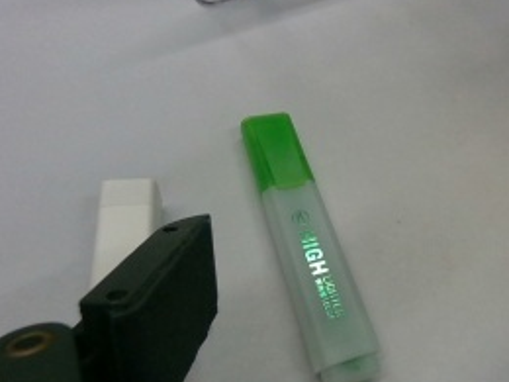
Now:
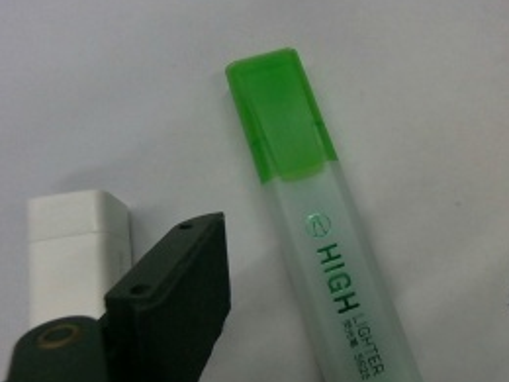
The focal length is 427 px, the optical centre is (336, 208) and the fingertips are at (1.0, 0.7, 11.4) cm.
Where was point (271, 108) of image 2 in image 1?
[271, 144]
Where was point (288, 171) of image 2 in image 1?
[281, 183]
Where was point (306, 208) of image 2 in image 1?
[292, 206]
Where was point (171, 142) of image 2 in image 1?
[197, 166]
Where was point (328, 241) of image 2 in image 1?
[308, 229]
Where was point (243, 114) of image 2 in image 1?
[251, 148]
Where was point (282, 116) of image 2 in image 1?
[279, 150]
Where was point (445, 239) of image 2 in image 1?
[391, 245]
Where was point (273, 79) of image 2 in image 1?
[273, 129]
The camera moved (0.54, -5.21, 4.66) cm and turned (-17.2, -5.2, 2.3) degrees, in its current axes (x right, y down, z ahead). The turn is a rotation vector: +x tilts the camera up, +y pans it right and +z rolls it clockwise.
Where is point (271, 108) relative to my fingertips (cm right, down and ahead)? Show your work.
Same point in image 1: (271, 144)
Lens distortion: small
Without the rotation = (271, 144) rotated by (17.2, 5.2, -2.3) degrees = (301, 6)
Parallax in y = 6 - 108 = -102 px
Pixels from centre = 6 - 208 = -202 px
Depth = (focal length * move down - pixels from centre * move ahead) / parallax = (427 * (-5.21) - (-202) * 4.66) / (-102) = (-2224.67 - (-941.32)) / (-102) = -1283.35 / (-102) = 12.6 cm
Right of the camera = (x - centre x) * depth / focal length = (271 - 336) * 12.6 / 427 = -1.9 cm
Down from the camera = (y - centre y) * depth / focal length = (108 - 208) * 12.6 / 427 = -3.0 cm
Offset = (right, down, depth) - fingertips = (-1.9, -3.0, 12.6) - (1.0, 0.7, 11.4) = (-2.9, -3.7, 1.2) cm
Is that point where the fingertips would close? no
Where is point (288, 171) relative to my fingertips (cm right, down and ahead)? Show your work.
Same point in image 1: (281, 183)
Lens distortion: small
Without the rotation = (281, 183) rotated by (17.2, 5.2, -2.3) degrees = (314, 50)
Parallax in y = 50 - 171 = -121 px
Pixels from centre = 50 - 208 = -158 px
Depth = (focal length * move down - pixels from centre * move ahead) / parallax = (427 * (-5.21) - (-158) * 4.66) / (-121) = (-2224.67 - (-736.28)) / (-121) = -1488.39 / (-121) = 12.3 cm
Right of the camera = (x - centre x) * depth / focal length = (288 - 336) * 12.3 / 427 = -1.4 cm
Down from the camera = (y - centre y) * depth / focal length = (171 - 208) * 12.3 / 427 = -1.1 cm
Offset = (right, down, depth) - fingertips = (-1.4, -1.1, 12.3) - (1.0, 0.7, 11.4) = (-2.4, -1.8, 0.9) cm
Is that point where the fingertips would close? maybe
